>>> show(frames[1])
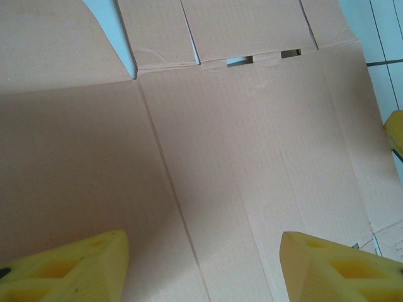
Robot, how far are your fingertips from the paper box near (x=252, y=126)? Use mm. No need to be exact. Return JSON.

{"answer_mm": 81}

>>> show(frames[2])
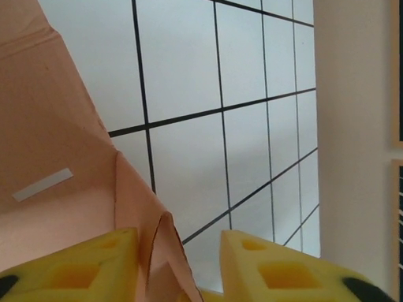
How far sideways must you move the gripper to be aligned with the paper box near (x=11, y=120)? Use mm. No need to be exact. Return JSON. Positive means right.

{"right_mm": -64}

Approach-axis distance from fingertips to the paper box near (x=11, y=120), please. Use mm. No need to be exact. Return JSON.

{"answer_mm": 39}

